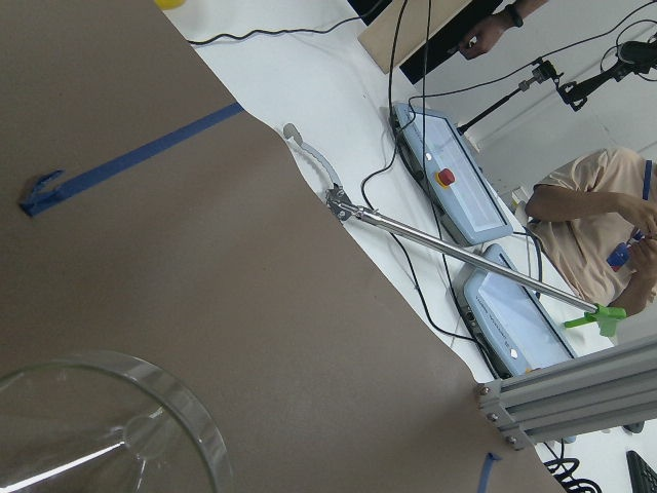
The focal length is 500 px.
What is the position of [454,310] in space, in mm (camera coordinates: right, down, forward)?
(136, 105, 829)

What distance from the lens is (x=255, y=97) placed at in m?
0.778

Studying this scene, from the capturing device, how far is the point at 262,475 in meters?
0.304

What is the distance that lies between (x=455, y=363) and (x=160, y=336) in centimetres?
29.9

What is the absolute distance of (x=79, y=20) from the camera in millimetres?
367

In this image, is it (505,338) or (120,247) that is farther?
(505,338)

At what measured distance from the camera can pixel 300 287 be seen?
0.397m

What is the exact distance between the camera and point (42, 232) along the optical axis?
28.0cm

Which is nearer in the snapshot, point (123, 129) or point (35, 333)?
point (35, 333)

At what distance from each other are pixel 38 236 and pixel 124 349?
0.079 m

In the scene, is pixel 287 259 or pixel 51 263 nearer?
pixel 51 263

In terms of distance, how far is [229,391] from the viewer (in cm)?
31.3

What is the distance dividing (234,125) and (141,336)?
0.210 m

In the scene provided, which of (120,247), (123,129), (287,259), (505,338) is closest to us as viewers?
(120,247)

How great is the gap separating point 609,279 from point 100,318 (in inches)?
61.44

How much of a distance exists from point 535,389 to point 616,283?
4.250 feet

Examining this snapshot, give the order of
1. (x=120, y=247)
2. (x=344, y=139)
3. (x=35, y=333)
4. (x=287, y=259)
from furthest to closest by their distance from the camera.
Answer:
(x=344, y=139)
(x=287, y=259)
(x=120, y=247)
(x=35, y=333)

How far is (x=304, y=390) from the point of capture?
1.161ft

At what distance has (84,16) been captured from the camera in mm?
372

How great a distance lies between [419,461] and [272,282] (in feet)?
0.605

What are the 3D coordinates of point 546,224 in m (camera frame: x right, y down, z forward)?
(0.581, -0.075, 1.663)

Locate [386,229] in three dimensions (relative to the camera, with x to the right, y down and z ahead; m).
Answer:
(0.023, -0.027, 0.771)

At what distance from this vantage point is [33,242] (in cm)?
27.4
